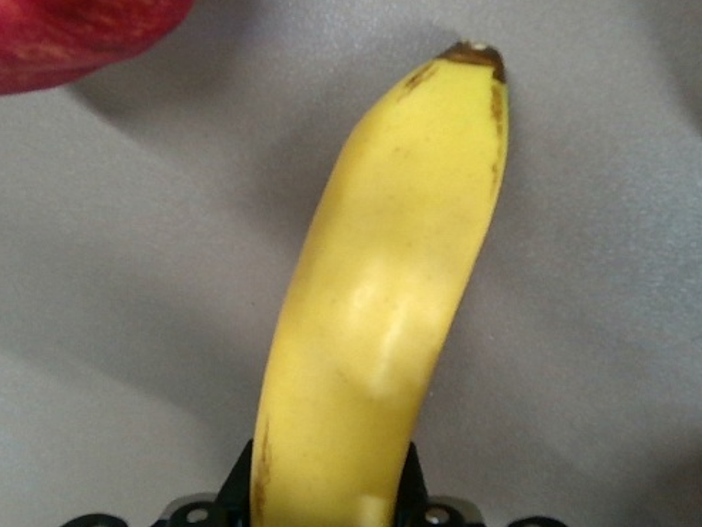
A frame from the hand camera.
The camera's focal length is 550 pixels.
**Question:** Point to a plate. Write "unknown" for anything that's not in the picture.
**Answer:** unknown

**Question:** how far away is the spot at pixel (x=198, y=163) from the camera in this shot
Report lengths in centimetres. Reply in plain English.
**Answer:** Estimated at 14.4 cm.

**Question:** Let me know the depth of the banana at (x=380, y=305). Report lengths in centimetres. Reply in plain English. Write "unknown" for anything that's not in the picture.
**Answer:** The camera is 10.6 cm from the banana at (x=380, y=305).

